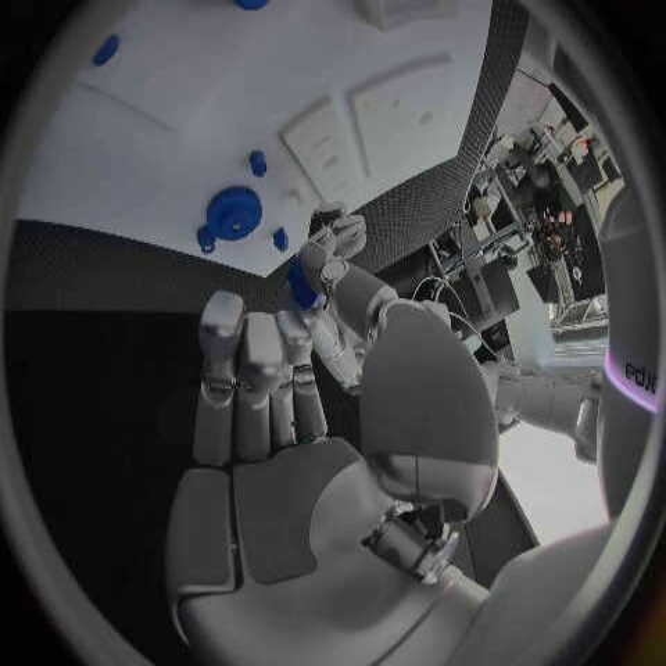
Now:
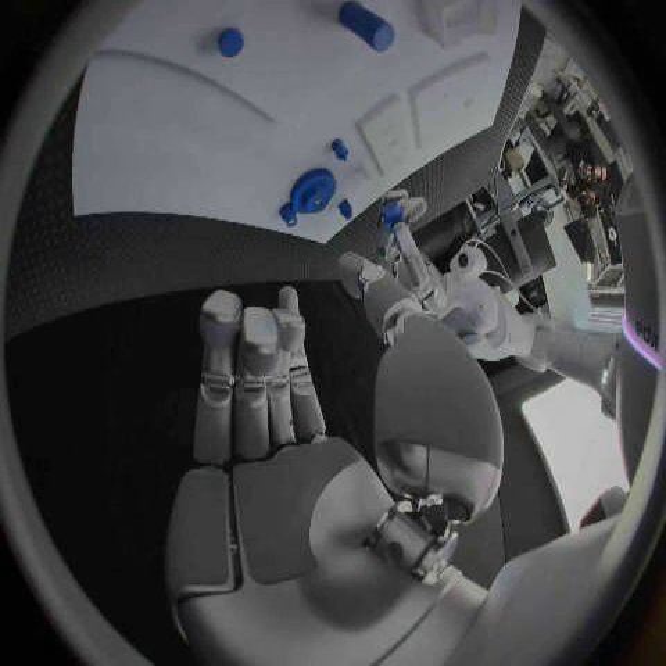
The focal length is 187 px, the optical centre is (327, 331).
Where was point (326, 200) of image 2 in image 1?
[249, 226]
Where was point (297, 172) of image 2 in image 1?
[212, 190]
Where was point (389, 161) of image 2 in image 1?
[330, 186]
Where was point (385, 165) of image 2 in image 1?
[325, 191]
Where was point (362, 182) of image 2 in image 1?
[298, 209]
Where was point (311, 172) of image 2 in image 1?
[228, 190]
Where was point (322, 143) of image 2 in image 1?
[237, 155]
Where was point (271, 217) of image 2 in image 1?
[190, 241]
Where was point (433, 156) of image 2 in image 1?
[388, 185]
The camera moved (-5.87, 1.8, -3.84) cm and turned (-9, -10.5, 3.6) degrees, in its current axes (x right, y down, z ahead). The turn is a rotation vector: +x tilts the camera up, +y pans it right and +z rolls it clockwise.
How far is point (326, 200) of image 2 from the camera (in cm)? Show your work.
In image 1: (249, 226)
Lens distortion: too large to triangulate
Depth: about 21.9 cm
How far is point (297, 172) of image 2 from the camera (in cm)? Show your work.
In image 1: (212, 190)
Lens distortion: too large to triangulate
Depth: about 17.9 cm
